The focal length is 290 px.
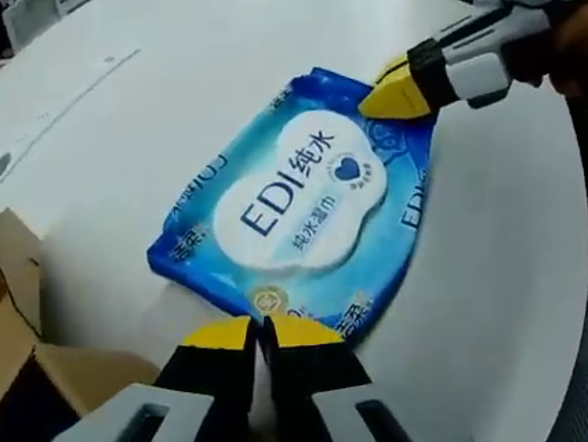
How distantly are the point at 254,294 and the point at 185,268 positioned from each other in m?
0.037

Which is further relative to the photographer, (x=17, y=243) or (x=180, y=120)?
(x=180, y=120)

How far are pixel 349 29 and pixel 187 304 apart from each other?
33.8cm

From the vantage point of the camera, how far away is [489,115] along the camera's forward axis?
224 millimetres

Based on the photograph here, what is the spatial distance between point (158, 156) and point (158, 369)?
159 millimetres

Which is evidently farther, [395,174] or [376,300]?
[395,174]

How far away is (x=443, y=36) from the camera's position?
0.139 m

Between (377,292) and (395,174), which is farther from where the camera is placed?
(395,174)

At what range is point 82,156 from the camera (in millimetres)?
217

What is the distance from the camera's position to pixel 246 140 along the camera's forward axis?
165 mm

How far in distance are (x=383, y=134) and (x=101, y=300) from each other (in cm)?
21.2

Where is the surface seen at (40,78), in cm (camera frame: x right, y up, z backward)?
(-43.3, 23.4, -31.3)

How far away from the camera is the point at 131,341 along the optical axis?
147 millimetres

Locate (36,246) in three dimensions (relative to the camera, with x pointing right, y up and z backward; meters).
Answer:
(-0.179, -0.025, -0.146)

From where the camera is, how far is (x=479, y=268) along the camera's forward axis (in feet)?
0.532

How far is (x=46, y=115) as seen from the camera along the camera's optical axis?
256 mm

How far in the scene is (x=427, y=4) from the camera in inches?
13.70

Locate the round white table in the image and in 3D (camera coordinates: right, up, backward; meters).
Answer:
(156,51), at (-0.172, 0.213, -0.295)
